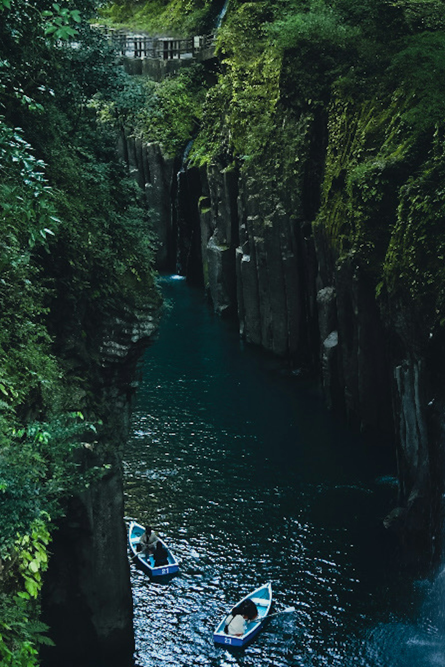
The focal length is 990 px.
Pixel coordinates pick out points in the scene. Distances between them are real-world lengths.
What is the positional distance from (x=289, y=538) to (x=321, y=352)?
33.2 feet

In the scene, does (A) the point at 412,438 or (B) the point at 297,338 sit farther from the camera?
(B) the point at 297,338

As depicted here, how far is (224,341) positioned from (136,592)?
1779 cm

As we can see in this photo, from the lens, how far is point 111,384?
20.0 m

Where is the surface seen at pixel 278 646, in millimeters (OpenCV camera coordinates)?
(1175, 6562, 20276)

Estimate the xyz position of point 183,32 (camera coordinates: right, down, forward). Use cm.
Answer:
(-176, -1432, 4829)

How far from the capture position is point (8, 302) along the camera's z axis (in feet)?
50.2

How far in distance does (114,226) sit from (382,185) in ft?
28.4

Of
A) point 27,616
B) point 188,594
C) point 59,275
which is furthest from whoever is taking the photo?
point 188,594

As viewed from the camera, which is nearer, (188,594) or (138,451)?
(188,594)

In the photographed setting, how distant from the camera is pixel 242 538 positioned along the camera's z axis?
2455 cm

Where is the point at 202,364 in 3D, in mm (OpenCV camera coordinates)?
(-697, 1194, 36629)

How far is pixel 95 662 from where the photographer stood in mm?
19858

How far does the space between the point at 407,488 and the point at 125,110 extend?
1152 centimetres

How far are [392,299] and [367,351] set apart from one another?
4983 millimetres

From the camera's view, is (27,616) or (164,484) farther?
(164,484)

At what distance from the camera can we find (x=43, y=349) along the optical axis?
51.8 ft

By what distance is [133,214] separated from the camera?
2085 cm

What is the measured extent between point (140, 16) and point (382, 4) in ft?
94.6

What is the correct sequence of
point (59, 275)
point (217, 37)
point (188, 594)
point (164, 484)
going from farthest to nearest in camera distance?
1. point (217, 37)
2. point (164, 484)
3. point (188, 594)
4. point (59, 275)

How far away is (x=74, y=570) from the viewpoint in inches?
761

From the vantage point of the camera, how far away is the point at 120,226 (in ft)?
66.8

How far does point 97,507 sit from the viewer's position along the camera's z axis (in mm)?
19151
